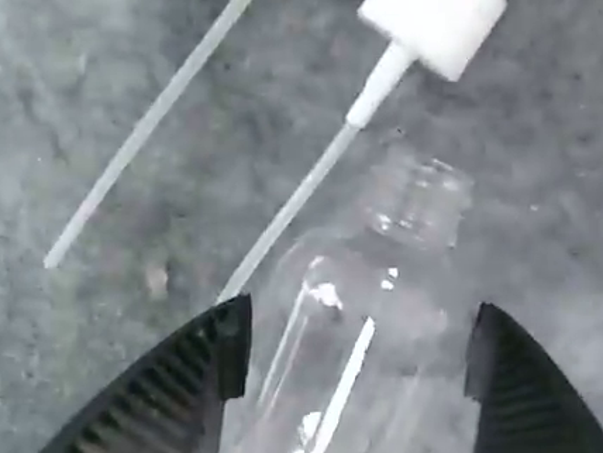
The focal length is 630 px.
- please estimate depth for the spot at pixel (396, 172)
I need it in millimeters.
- 163 mm
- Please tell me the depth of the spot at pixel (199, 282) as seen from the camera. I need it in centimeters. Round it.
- 18 cm
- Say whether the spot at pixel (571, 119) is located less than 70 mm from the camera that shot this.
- nope
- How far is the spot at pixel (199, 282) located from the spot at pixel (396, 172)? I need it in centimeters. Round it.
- 6 cm
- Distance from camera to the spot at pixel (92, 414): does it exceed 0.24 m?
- nope
